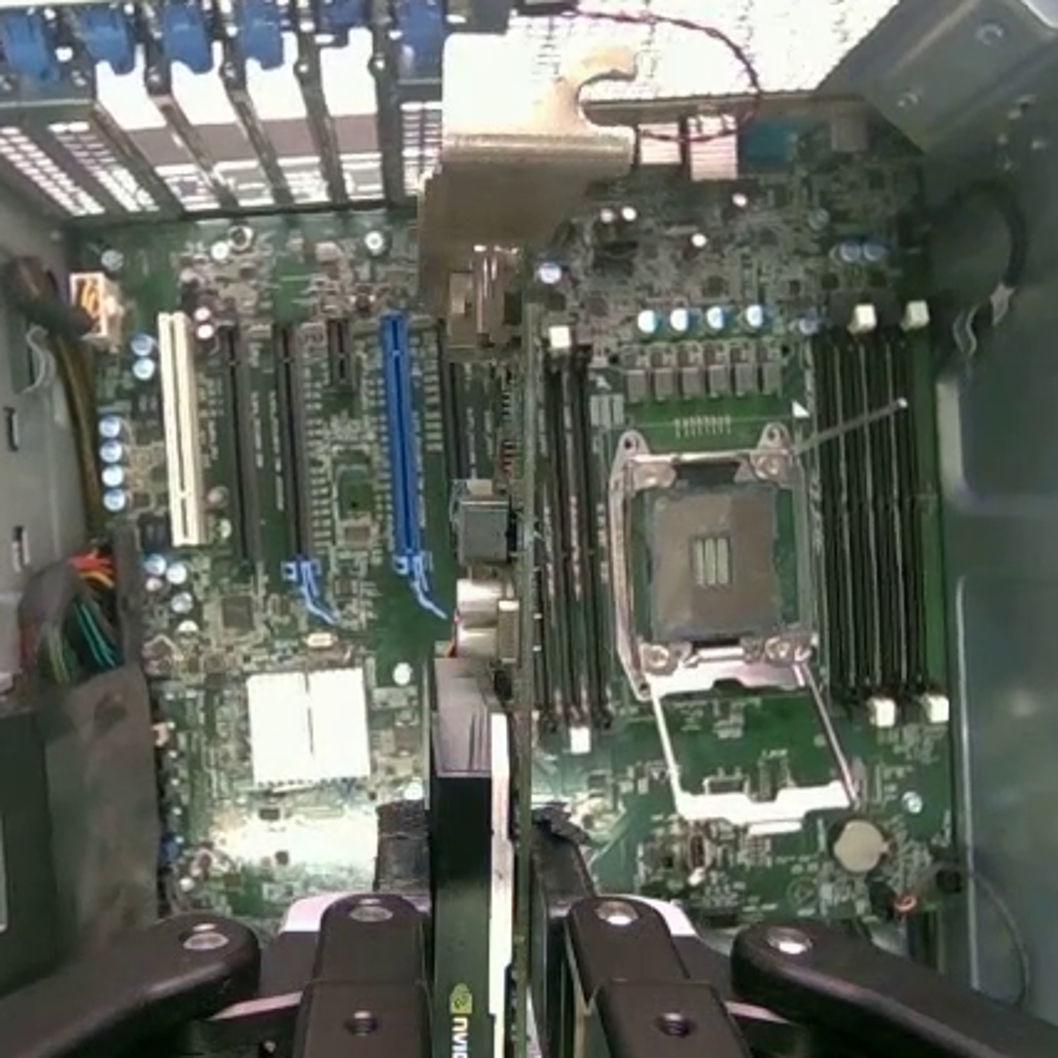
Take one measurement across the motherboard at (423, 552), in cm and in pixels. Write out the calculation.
Actual span ≈ 30.5 cm
Edges: (144, 576), (936, 510)
Span in pixels = √((936 − 144)² + (576 − 510)²) = 795 px
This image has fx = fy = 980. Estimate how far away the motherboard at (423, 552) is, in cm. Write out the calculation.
Distance = focal length × actual span ÷ span in pixels = 980 × 30.5 ÷ 795 = 37.6 cm
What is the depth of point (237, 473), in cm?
37.2
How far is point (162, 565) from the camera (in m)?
0.370
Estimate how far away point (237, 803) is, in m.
0.375
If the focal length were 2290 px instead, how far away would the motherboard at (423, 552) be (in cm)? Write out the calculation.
Distance = focal length × actual span ÷ span in pixels = 2290 × 30.5 ÷ 795 = 87.9 cm
